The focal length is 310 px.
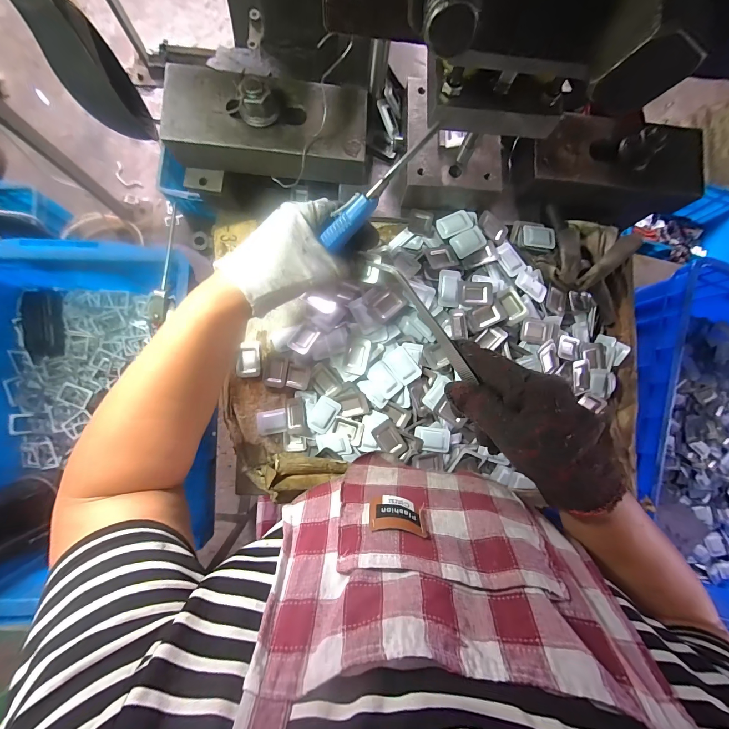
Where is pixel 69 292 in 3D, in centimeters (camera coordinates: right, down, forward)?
(-52.6, -12.9, 55.1)

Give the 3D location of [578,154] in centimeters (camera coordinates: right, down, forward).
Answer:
(23.2, -22.7, 33.4)

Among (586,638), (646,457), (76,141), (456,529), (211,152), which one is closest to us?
(586,638)

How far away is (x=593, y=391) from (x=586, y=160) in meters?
0.26

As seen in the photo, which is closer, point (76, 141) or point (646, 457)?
point (646, 457)

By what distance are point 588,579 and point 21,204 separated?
186.5 centimetres

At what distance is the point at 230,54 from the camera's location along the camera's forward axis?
1.370ft

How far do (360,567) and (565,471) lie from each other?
0.17 m

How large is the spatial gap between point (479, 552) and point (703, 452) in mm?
611

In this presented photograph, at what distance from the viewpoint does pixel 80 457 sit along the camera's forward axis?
23.8 cm

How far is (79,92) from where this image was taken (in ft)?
1.28

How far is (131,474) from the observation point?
243mm

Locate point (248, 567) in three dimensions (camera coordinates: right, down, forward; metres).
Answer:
(-0.081, 0.142, 0.215)

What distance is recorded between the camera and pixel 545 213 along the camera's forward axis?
0.37 m

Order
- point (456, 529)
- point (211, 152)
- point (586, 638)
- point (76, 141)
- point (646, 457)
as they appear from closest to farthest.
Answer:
point (586, 638), point (456, 529), point (211, 152), point (646, 457), point (76, 141)

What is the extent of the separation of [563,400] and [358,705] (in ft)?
0.74

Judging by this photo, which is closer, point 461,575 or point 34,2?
point 461,575

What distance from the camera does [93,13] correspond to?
123.1 cm

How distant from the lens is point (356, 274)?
28.7 centimetres

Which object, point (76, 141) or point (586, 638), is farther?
point (76, 141)

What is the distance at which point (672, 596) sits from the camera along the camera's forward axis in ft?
0.88

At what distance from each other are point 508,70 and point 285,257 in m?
0.21

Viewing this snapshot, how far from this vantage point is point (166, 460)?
10.37 inches
